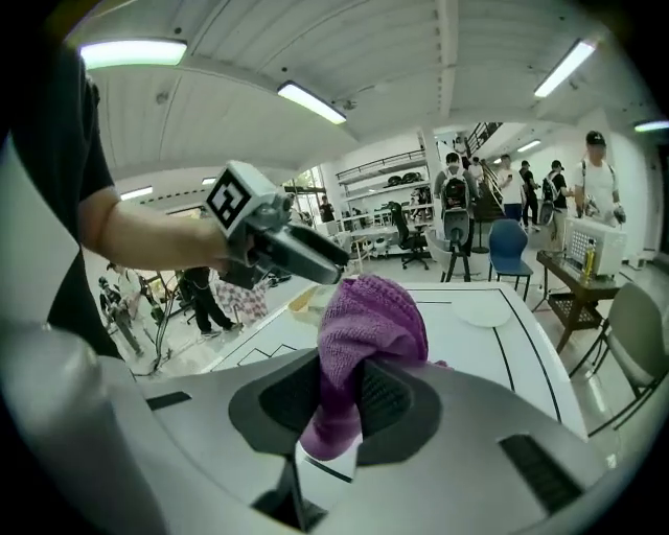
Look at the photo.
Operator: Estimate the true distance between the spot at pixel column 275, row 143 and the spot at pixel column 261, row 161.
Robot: 94 cm.
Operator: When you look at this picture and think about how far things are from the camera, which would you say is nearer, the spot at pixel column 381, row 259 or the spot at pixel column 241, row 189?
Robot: The spot at pixel column 241, row 189.
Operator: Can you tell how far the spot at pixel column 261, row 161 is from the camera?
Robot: 381 cm.
